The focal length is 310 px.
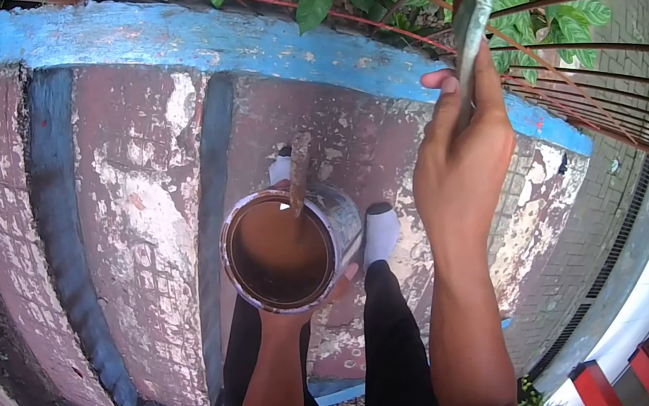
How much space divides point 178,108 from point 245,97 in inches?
8.56

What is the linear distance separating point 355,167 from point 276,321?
0.531 metres

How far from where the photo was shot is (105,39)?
414 mm

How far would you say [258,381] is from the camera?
334 millimetres

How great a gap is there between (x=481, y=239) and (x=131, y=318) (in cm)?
99.0

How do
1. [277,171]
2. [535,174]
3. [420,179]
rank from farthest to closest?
[535,174] → [277,171] → [420,179]

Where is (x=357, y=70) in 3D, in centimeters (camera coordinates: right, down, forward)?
(7.7, -29.9, 65.7)

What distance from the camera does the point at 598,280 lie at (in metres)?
2.130

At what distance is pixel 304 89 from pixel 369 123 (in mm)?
182

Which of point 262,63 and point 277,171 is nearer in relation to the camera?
point 262,63

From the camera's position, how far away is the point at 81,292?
66.6 cm

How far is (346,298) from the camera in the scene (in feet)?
3.822

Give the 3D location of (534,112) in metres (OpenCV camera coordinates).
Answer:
(0.852, -0.346, 1.000)

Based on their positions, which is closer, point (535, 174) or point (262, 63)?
point (262, 63)

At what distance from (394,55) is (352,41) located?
119 millimetres

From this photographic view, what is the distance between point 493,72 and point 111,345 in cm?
125.6

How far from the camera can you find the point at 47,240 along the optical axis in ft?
1.655

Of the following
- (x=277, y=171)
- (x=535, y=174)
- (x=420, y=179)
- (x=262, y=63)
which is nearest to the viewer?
(x=420, y=179)

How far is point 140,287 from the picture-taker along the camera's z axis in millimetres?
723

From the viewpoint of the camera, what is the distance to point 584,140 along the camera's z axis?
1.357m

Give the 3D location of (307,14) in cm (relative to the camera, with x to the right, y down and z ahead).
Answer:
(-2.3, -26.5, 37.9)

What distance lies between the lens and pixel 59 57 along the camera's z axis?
379mm
